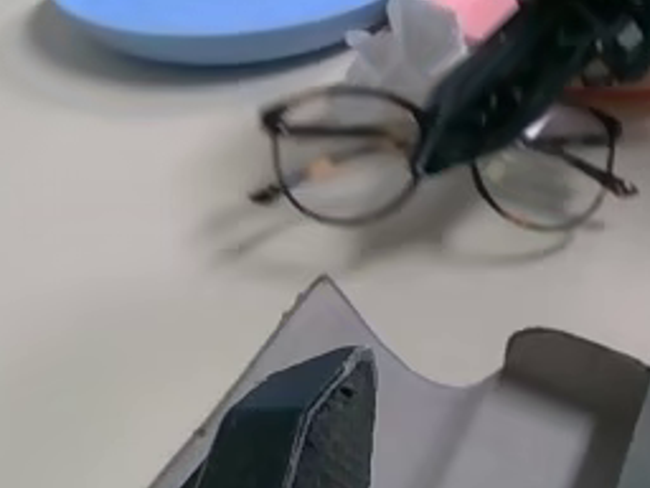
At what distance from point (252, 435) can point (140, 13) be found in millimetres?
471

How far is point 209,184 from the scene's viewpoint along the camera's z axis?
15.73 inches

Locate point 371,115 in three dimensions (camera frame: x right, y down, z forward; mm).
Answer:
(20, -52, 415)

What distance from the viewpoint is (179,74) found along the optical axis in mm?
480

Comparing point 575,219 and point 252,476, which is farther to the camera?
point 575,219

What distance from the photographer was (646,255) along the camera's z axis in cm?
33.0

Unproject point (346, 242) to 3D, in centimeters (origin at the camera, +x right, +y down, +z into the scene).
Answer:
(0.9, 0.0, 35.7)

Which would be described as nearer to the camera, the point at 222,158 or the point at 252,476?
the point at 252,476

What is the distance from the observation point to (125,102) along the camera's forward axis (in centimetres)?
46.3

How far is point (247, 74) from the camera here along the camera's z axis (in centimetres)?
47.3

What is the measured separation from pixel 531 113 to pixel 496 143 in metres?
0.016

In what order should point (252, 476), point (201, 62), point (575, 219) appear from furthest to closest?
point (201, 62)
point (575, 219)
point (252, 476)

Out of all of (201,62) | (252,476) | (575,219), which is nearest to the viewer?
(252,476)

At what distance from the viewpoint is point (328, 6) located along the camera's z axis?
516mm

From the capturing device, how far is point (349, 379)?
0.308 ft

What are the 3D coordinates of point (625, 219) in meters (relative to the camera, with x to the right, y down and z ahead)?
(0.108, -0.009, 0.349)

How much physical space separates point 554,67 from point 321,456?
0.277 meters

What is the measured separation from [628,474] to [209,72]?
31.2 cm

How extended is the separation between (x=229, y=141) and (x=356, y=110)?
5.3 cm

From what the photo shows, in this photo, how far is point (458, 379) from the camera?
292 millimetres

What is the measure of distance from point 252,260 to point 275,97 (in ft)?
0.385

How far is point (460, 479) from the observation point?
25.9 cm
